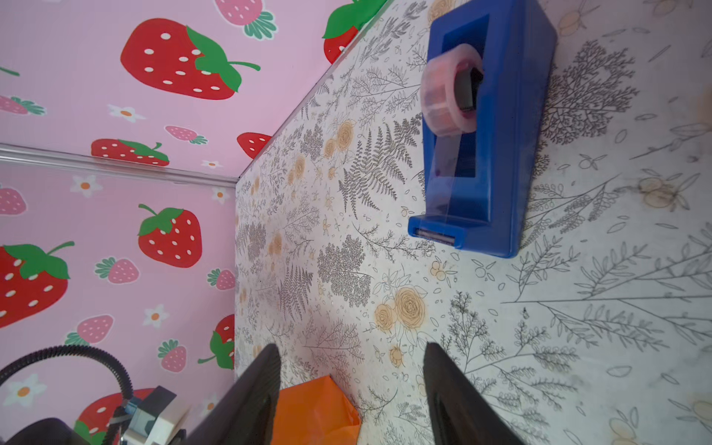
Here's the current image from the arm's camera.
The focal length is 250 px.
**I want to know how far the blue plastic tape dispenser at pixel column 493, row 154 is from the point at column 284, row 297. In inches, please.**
18.5 in.

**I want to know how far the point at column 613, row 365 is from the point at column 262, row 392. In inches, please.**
7.8 in.

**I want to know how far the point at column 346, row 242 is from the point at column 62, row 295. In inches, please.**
31.6 in.

